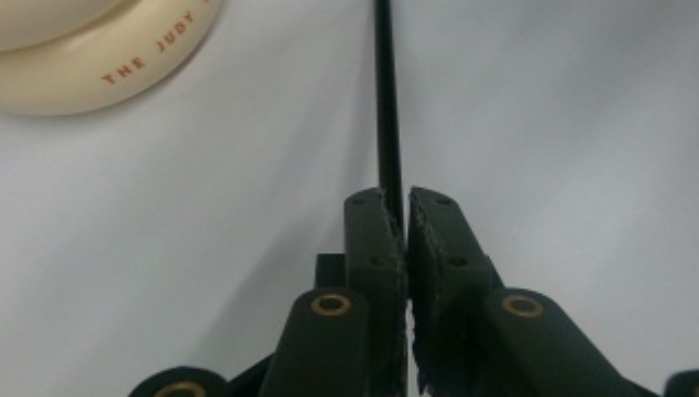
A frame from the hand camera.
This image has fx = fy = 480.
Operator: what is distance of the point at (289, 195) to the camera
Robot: Depth: 14.5cm.
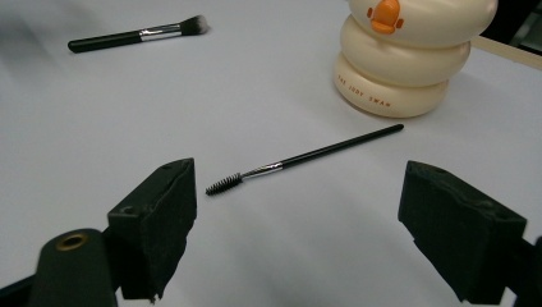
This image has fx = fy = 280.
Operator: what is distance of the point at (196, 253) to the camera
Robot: Depth: 16.3cm.
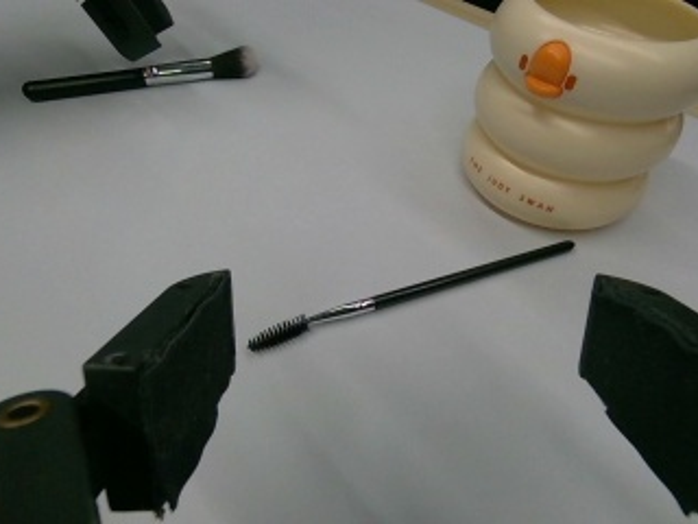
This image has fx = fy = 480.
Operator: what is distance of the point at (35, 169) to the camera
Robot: Depth: 27.3cm.
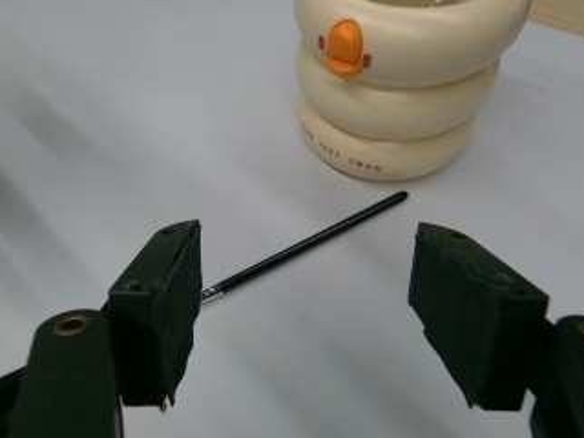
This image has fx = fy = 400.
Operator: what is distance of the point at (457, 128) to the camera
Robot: Depth: 20.9cm.
